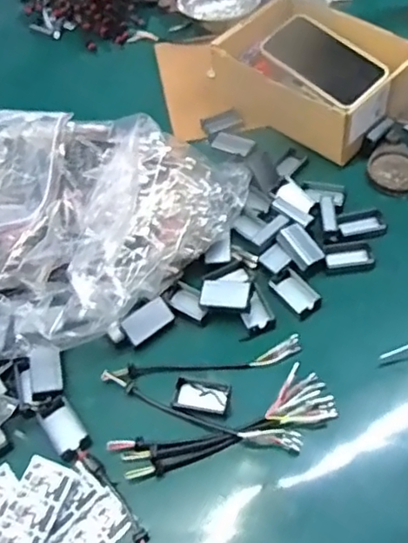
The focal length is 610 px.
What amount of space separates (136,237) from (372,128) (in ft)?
1.089

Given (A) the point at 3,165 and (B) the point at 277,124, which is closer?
(A) the point at 3,165

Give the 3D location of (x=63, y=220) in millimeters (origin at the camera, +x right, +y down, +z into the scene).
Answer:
(-142, -54, 616)

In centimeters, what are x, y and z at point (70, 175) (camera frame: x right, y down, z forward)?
(-13.8, -10.1, 62.4)

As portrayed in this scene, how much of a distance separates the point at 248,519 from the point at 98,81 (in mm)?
686

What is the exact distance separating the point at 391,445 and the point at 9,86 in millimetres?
764

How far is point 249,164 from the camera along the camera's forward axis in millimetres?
719

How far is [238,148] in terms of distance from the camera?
75.0cm

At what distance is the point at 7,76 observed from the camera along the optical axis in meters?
0.954

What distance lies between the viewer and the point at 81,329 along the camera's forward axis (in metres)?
0.599

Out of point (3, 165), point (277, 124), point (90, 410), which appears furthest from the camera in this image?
point (277, 124)

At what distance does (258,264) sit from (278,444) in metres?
0.192

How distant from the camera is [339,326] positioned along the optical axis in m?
0.618

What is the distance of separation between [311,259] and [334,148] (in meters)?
0.163

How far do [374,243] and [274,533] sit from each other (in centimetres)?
31.7

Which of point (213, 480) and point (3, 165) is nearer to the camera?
point (213, 480)

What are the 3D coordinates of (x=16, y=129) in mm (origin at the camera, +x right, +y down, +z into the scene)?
(-221, -169, 706)

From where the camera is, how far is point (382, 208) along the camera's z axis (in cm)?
70.2

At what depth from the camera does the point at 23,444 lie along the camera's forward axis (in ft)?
1.878

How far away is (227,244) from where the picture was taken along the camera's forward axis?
0.666 metres

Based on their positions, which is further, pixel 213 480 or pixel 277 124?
pixel 277 124

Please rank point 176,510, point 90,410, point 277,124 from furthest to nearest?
point 277,124, point 90,410, point 176,510

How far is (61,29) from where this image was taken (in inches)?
37.90
